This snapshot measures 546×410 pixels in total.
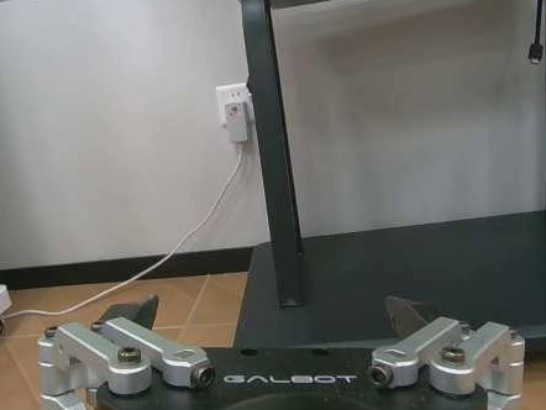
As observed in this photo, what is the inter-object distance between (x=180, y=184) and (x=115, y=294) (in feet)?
0.995

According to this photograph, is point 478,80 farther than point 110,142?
No

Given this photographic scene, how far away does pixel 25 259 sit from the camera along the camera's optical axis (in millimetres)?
1222

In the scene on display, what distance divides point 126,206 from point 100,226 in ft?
0.295

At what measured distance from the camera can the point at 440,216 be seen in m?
1.084

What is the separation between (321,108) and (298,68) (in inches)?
3.82

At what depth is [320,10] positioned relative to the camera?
97.7 cm

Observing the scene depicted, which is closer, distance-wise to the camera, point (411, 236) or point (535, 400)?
point (535, 400)

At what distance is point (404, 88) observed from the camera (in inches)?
39.78

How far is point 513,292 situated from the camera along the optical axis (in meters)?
0.750

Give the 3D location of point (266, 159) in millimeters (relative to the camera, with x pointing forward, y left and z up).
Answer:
(769, 12, 72)

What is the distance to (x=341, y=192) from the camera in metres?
1.088

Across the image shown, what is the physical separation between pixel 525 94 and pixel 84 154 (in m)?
0.969

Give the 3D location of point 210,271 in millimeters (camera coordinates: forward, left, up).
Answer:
(1171, 152, -160)

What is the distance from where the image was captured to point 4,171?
1.149m

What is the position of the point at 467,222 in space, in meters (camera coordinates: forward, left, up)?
(1.030, -0.405, -0.037)

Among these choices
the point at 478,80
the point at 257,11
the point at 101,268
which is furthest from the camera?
the point at 101,268

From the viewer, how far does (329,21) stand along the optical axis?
98.3 centimetres

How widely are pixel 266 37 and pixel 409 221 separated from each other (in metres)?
0.555

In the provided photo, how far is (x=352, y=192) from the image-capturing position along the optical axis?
1.086 meters

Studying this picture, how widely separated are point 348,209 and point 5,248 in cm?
87.6

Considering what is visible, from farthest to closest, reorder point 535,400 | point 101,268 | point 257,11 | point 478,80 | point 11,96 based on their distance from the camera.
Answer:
point 101,268
point 11,96
point 478,80
point 257,11
point 535,400

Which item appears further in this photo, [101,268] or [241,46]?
[101,268]
